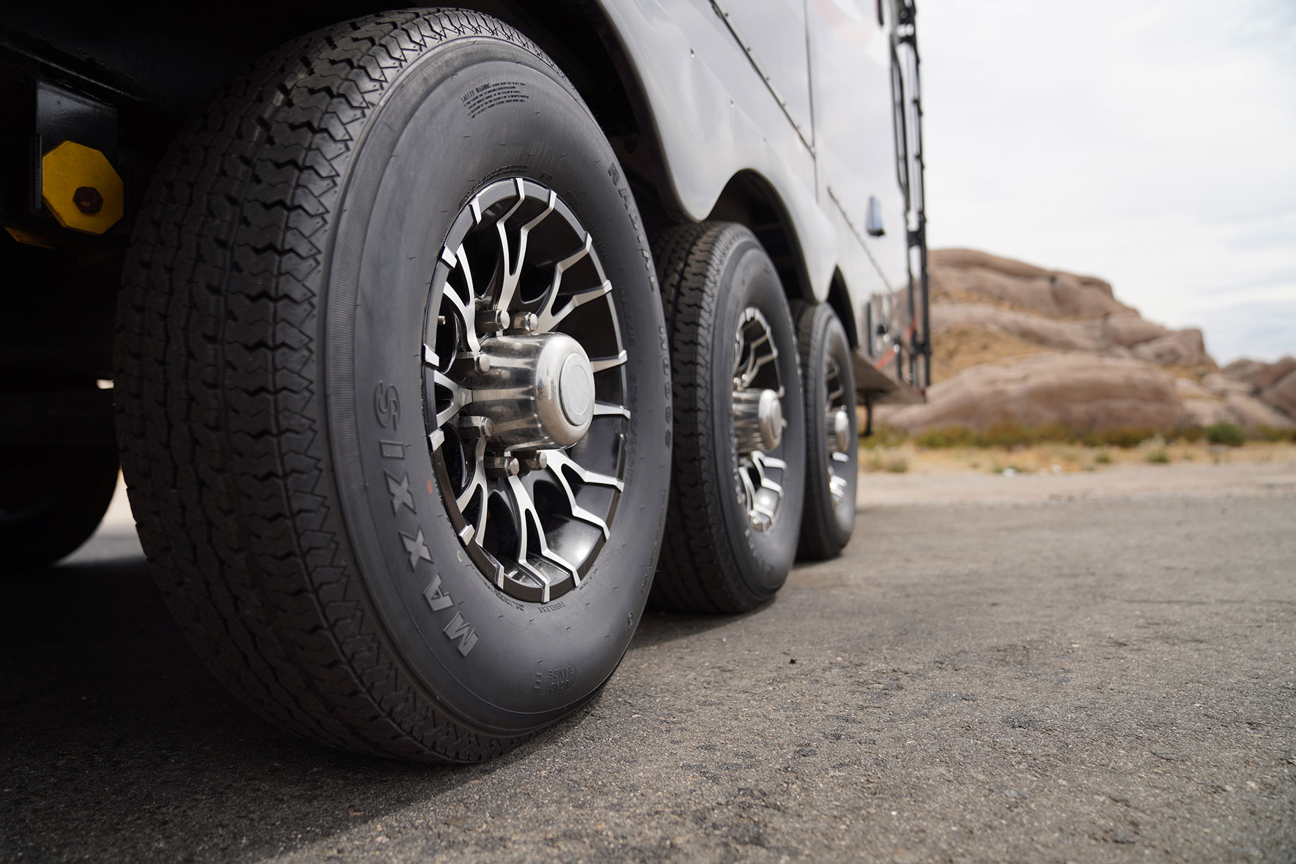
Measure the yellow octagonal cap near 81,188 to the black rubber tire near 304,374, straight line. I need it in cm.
33.7 centimeters

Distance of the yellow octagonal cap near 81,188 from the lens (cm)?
97.8 centimeters

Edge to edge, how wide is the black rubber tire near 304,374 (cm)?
68.8 centimeters

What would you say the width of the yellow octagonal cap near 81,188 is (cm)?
7.6 centimeters

